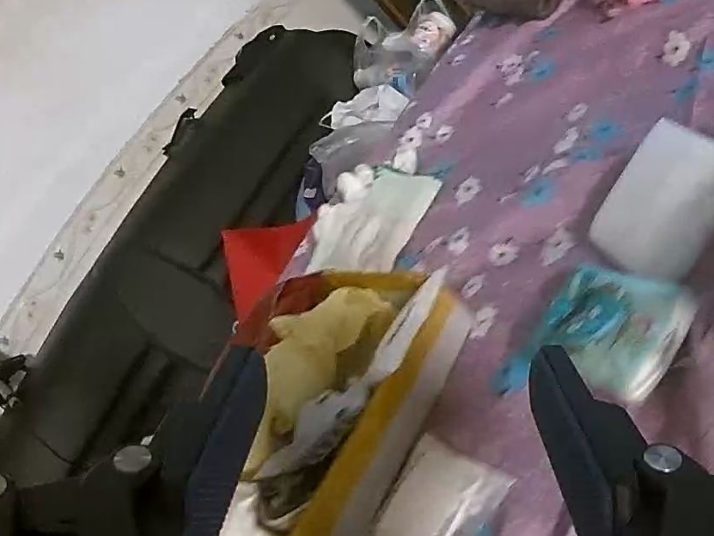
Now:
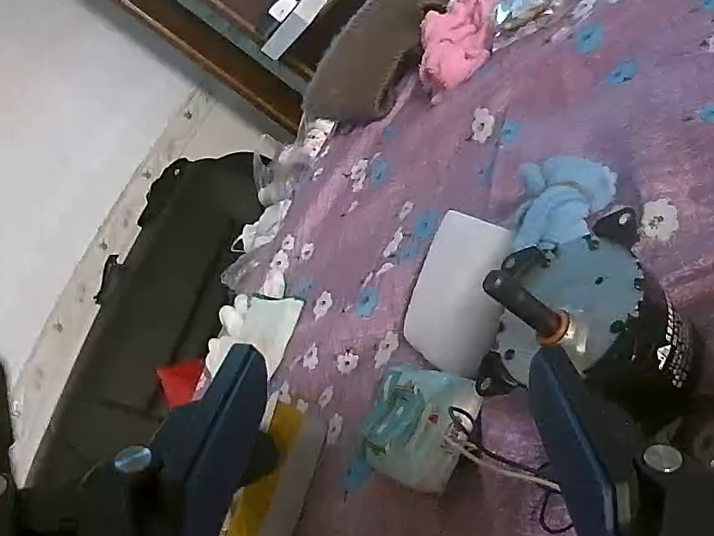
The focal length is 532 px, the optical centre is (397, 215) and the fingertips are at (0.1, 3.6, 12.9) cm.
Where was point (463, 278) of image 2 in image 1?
[681, 187]
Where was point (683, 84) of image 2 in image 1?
out of view
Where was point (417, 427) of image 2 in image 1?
[624, 330]
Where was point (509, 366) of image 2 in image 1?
out of view
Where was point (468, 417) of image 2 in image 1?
[682, 328]
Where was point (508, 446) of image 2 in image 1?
out of view
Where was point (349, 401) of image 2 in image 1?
[505, 294]
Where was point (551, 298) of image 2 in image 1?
out of view
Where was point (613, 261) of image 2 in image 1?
out of view
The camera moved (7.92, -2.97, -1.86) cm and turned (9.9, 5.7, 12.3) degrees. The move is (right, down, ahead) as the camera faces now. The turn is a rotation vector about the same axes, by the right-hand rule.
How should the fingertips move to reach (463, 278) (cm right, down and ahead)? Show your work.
Match in image 1: (681, 187)
Lens distortion: too large to triangulate
Depth by eye ~ 26.6 cm
Right of the camera = (x - centre x) * depth / focal length = (463 - 397) * 26.6 / 532 = 3.3 cm
Down from the camera = (y - centre y) * depth / focal length = (278 - 215) * 26.6 / 532 = 3.2 cm
Offset = (right, down, depth) - fingertips = (3.3, 3.2, 26.6) - (0.1, 3.6, 12.9) = (3.2, -0.4, 13.7) cm
If I closed now, would that point be between the fingertips? no
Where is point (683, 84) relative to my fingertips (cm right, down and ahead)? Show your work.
Match in image 1: out of view, so can't triangulate
Depth by eye ~ 24.4 cm
Right of the camera ~ 15.1 cm
Down from the camera ~ -6.9 cm
Offset = (right, down, depth) - fingertips = (15.1, -6.9, 24.4) - (0.1, 3.6, 12.9) = (15.0, -10.5, 11.5) cm
If I closed now, would that point be between the fingertips? no
